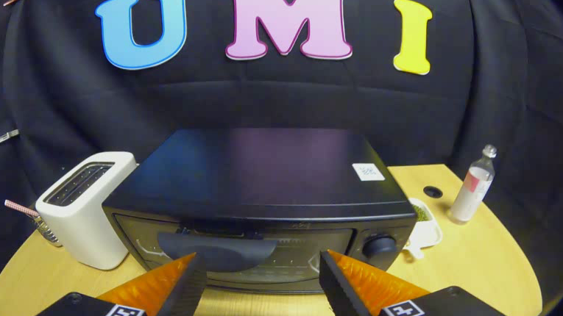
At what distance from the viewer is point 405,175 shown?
569mm

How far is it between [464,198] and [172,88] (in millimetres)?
824

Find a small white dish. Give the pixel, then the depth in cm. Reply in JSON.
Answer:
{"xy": [424, 229], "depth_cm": 36.8}

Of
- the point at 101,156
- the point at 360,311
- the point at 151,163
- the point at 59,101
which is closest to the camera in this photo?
the point at 360,311

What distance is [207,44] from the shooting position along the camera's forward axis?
61.3 cm

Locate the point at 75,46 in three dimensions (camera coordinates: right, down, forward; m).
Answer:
(-0.686, -0.448, 0.501)

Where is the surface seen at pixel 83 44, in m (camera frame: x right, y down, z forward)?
(-0.649, -0.450, 0.509)

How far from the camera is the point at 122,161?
1.100 ft

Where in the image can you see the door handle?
(218, 251)

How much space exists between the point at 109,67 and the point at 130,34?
14.1 cm

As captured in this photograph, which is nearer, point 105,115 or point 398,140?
point 105,115

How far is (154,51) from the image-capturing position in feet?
1.940

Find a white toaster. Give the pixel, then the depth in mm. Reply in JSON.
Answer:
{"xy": [86, 207], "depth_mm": 242}

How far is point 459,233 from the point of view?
35.3 cm

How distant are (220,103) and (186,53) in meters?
0.210

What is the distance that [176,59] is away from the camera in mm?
618

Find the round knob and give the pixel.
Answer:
[379, 245]

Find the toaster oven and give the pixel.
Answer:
(260, 203)

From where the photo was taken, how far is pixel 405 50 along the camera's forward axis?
2.260ft

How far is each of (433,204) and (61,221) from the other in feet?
2.182

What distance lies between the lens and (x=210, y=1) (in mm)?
545

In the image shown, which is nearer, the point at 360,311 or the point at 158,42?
the point at 360,311

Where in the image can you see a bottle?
[472,185]
